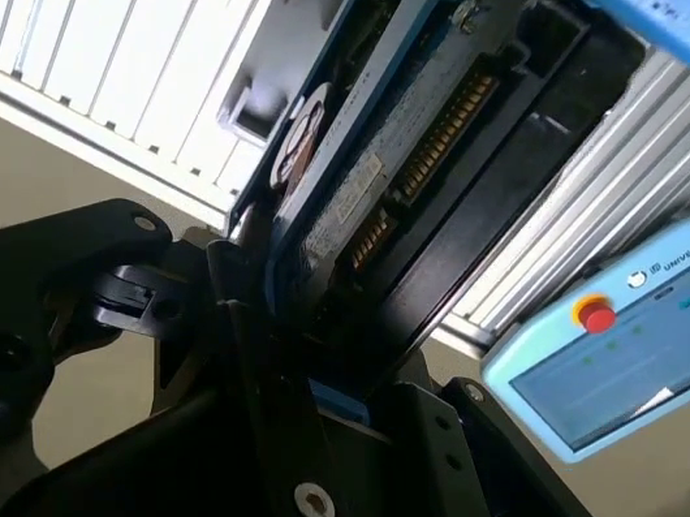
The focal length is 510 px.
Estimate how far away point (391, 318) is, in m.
0.099
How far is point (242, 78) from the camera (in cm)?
41.3
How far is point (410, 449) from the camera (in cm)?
8.7
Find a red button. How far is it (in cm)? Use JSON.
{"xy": [598, 317], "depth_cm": 48.1}
